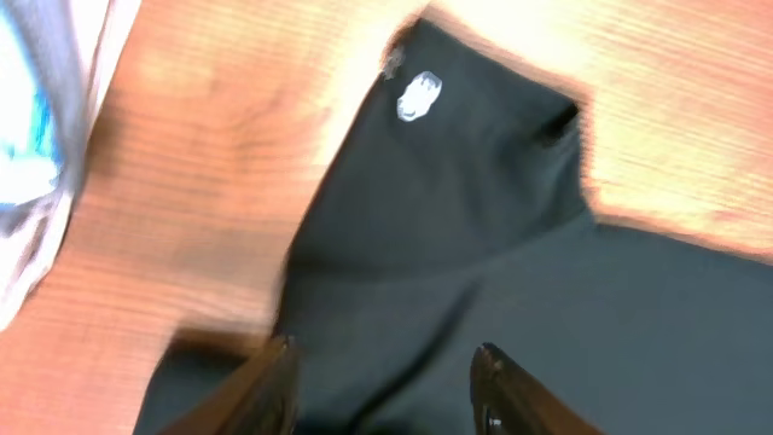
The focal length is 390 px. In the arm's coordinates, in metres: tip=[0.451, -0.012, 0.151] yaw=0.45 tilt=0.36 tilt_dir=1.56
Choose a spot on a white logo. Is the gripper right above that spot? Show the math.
White logo: pixel (423, 91)
Going straight down, the gripper lands at: (345, 239)
Error right in the picture ≈ 0.046 m
Error up in the picture ≈ 0.091 m
Picture right, in the arm's axes = (cos(yaw), sin(yaw)) = (cos(0.45), sin(0.45)) = (0.900, 0.435)
Picture up, in the arm's axes = (-sin(yaw), cos(yaw)) = (-0.435, 0.900)
Move = error right × picture right + error up × picture up = 0.046 × (0.900, 0.435) + 0.091 × (-0.435, 0.900) = (0.002, 0.102) m
New position = tip + move = (0.451, -0.012) + (0.002, 0.102) = (0.453, 0.090) m
Distance to move = √(0.002² + 0.102²) = 0.102 m
Lined up (within 0.02 m)? 0.102 ≥ 0.02, so no
